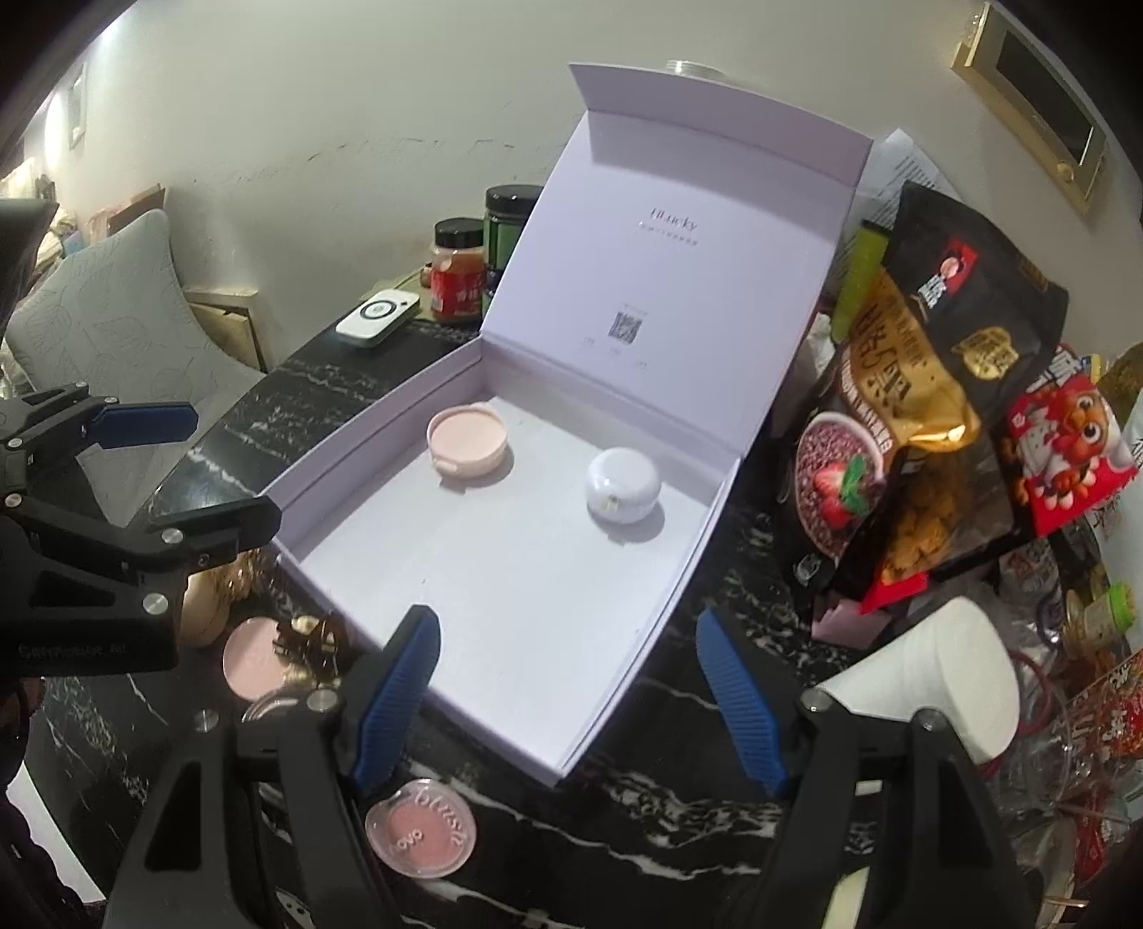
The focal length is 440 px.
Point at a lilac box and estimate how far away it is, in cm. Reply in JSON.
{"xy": [656, 295], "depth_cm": 27.5}
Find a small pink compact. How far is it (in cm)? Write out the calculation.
Location: (466, 436)
Edges: (429, 448), (506, 435)
Size in the image = sqrt((506 - 429)^2 + (448 - 435)^2) = 78 px
Actual size ≈ 5.7 cm
Distance from the camera = focal length * actual size / size in the image = 440 * 5.7 / 78 = 32.2 cm
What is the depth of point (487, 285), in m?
0.393
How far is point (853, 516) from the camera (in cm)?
22.0
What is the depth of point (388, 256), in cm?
54.6
